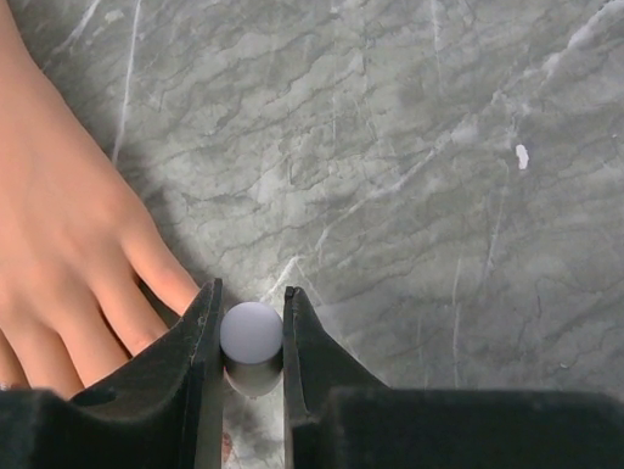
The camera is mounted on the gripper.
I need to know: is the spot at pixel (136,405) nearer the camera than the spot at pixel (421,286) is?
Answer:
yes
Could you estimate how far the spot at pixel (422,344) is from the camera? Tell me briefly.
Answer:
It's 17.9 cm away.
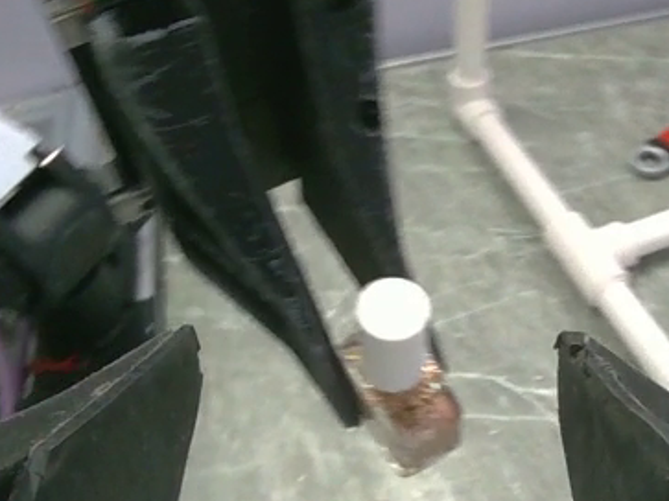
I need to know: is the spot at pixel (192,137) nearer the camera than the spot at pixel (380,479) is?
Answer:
yes
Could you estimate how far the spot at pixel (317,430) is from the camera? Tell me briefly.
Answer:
It's 52.0 cm away.
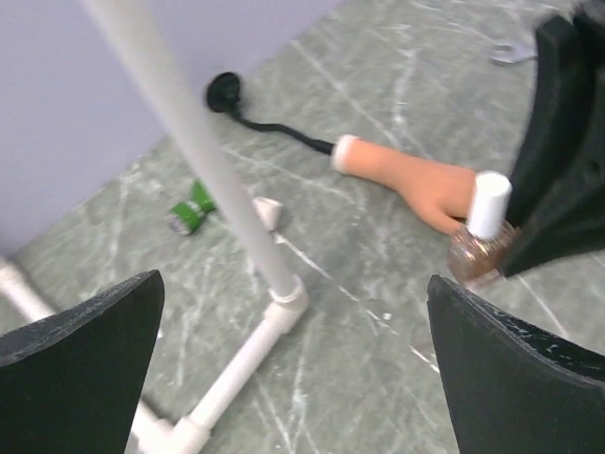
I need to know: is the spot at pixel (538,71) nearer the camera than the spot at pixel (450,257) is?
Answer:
yes
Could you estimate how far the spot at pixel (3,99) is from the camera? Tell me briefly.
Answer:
It's 54.0 cm away.
